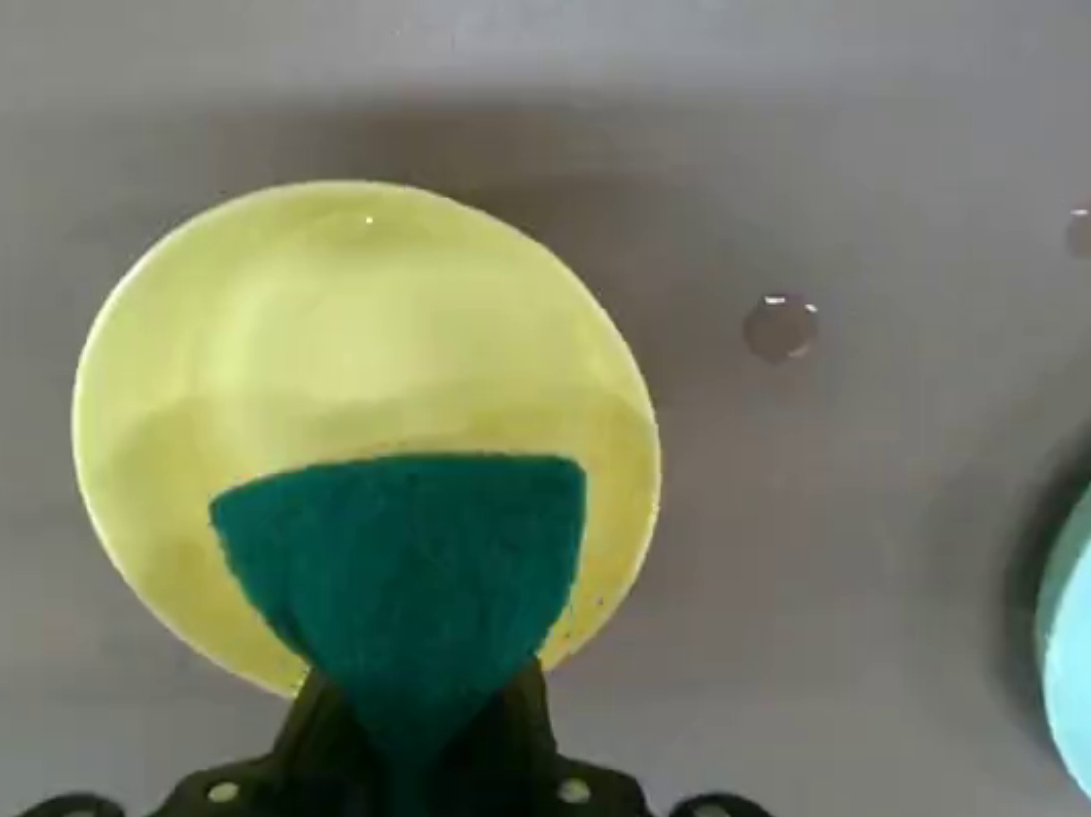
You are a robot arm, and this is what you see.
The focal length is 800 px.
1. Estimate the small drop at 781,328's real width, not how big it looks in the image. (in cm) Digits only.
1.7
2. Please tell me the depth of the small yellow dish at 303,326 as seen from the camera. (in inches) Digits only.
7.3
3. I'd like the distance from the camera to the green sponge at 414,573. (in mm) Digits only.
129
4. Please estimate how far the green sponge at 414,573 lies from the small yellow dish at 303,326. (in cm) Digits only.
8.1
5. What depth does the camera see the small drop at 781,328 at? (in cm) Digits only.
19.0
